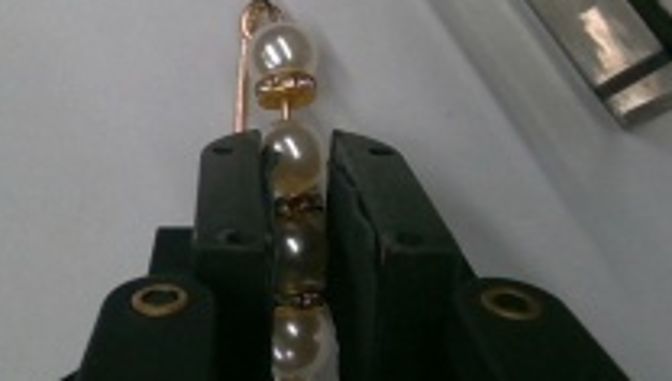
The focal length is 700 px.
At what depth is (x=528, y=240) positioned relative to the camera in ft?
0.388

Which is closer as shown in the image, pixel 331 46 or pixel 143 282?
pixel 143 282

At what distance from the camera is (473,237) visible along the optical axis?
118 mm

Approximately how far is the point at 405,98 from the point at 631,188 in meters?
0.038

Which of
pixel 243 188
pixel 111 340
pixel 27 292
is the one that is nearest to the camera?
pixel 111 340

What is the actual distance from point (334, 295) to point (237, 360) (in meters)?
0.019

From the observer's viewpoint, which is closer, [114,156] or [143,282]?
[143,282]

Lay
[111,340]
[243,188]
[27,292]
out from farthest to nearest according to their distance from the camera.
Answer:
[27,292], [243,188], [111,340]

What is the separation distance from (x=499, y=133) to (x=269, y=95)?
4.3cm

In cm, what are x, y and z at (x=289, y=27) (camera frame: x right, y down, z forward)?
(-0.7, -2.5, 10.5)

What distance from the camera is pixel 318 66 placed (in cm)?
11.7

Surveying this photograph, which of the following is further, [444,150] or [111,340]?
[444,150]

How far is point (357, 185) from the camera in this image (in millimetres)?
84

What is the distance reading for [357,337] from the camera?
3.12 inches

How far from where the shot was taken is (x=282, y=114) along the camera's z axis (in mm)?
100

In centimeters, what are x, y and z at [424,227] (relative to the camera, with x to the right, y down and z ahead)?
(0.9, 0.4, 7.6)

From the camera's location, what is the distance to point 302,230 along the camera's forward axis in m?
0.091

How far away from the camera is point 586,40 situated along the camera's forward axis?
0.116 meters

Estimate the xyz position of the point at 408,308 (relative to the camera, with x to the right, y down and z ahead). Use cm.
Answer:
(0.7, 1.2, 7.3)

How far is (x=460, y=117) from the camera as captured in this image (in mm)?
120

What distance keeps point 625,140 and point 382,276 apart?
66 millimetres

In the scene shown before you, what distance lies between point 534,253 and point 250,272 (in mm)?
61
